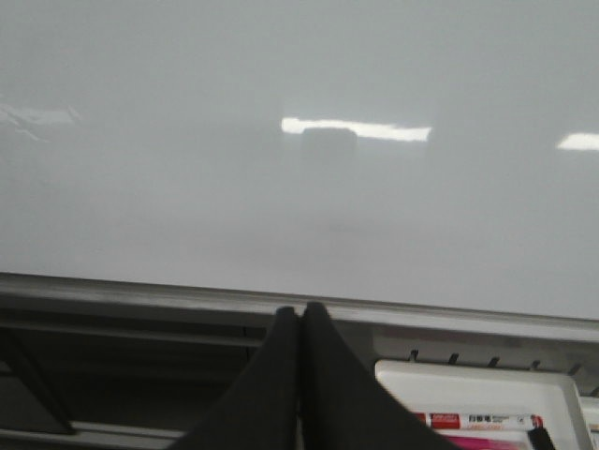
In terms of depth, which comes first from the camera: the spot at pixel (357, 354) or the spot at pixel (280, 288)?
spot at pixel (280, 288)
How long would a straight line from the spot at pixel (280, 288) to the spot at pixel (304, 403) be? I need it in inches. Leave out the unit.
10.8
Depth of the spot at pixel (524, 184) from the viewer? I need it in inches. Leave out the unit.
13.1
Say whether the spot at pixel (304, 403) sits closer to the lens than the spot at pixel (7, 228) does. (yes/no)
yes
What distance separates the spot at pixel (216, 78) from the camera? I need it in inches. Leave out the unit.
13.0
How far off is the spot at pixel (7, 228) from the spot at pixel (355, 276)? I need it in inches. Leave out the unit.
11.1
